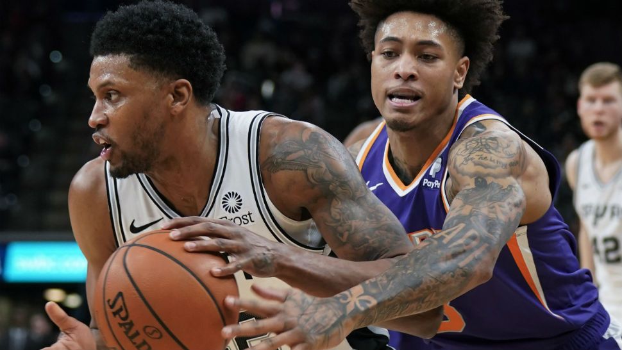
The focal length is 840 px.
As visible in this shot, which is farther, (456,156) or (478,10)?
(478,10)

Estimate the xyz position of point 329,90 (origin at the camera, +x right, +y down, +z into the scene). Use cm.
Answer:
(28, -126, 1255)

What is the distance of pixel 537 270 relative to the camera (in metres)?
3.14

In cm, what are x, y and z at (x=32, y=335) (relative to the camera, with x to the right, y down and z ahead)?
(-319, 184, 967)

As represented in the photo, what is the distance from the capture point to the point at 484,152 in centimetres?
286

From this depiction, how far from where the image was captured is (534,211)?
3.04 meters

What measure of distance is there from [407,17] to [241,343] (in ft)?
4.63

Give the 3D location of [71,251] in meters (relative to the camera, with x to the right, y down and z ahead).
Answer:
(-2.71, 0.87, 9.56)

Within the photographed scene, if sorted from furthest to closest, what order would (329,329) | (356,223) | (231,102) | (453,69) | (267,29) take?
(267,29) > (231,102) > (453,69) > (356,223) > (329,329)

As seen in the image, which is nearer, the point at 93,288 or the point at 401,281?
the point at 401,281

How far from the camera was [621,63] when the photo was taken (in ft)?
44.3

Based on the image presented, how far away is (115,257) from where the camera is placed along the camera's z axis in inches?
99.9

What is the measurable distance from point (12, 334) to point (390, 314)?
27.8 feet

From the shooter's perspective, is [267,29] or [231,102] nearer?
[231,102]

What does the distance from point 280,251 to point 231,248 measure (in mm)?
157

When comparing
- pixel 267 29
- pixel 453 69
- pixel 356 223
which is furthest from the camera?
pixel 267 29

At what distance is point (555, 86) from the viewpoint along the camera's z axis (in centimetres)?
1203

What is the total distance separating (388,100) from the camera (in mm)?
3207

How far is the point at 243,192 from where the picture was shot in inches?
117

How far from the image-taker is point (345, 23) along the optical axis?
1404 centimetres

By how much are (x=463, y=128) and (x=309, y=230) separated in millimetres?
711

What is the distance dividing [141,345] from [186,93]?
0.97 m

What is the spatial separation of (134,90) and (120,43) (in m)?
0.18
